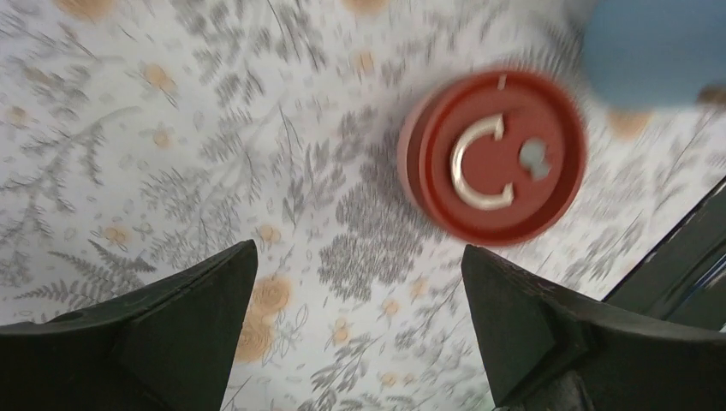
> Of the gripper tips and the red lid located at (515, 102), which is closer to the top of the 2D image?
The red lid located at (515, 102).
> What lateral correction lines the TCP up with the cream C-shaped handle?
Right 0.078 m.
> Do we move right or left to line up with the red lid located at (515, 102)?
Right.
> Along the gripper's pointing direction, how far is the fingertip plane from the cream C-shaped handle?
~0.101 m.
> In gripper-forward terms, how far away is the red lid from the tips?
~0.113 m.
